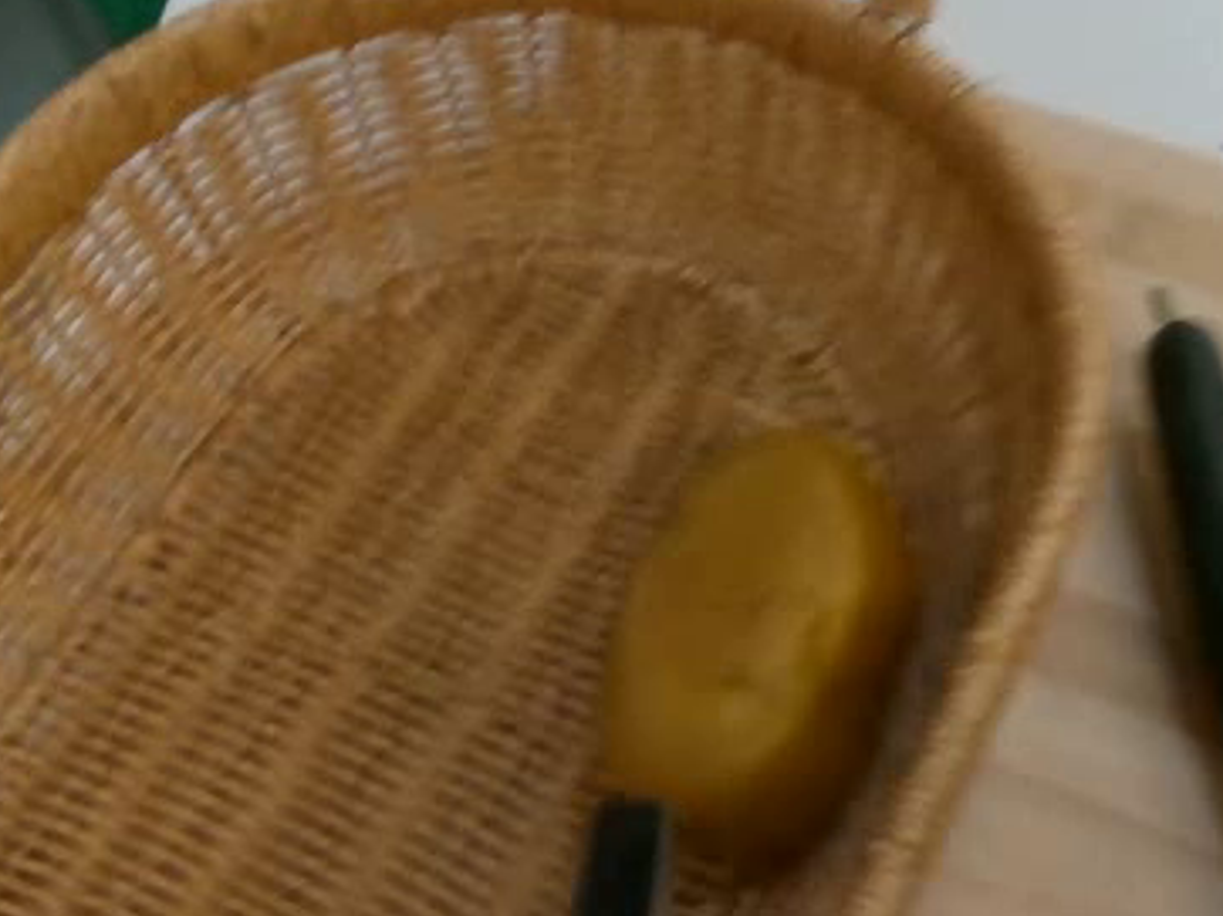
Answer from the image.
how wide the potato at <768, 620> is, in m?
0.055 m
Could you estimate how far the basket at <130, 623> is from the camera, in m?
0.481 m
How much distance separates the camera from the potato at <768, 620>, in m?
0.397 m
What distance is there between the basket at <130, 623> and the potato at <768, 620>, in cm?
17.0 cm
